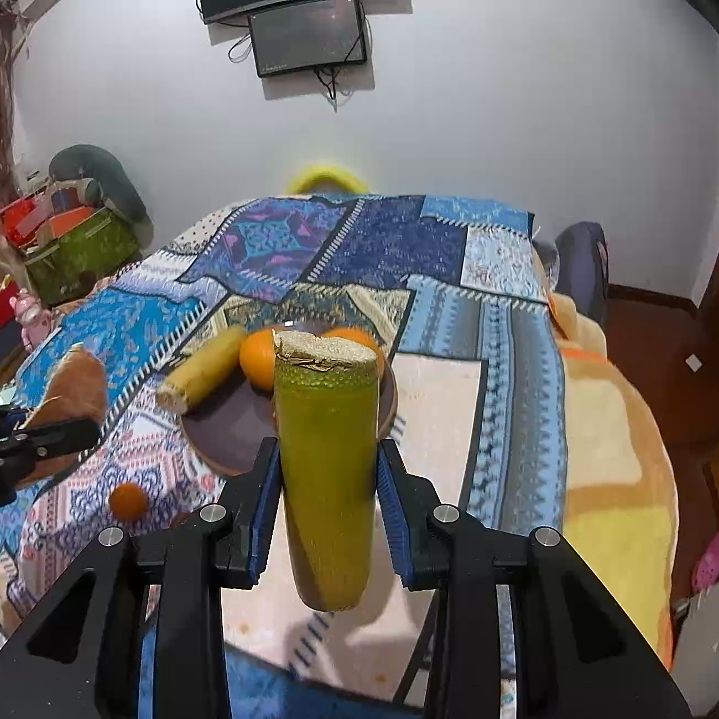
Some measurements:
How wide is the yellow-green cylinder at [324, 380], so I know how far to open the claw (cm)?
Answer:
2.9 centimeters
